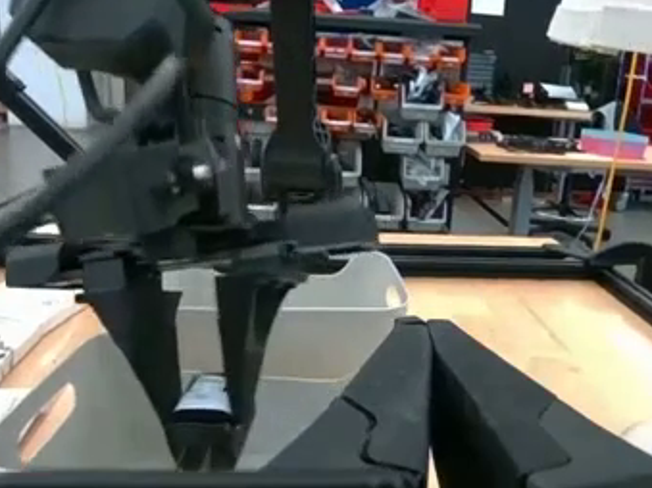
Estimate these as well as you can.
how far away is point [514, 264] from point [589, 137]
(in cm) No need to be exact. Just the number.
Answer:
189
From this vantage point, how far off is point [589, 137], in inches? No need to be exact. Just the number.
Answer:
94
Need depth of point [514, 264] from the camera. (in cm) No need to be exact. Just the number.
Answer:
75
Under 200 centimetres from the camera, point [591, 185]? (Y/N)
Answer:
N
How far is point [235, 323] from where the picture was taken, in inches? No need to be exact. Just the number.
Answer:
12
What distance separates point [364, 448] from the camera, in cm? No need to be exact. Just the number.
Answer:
6
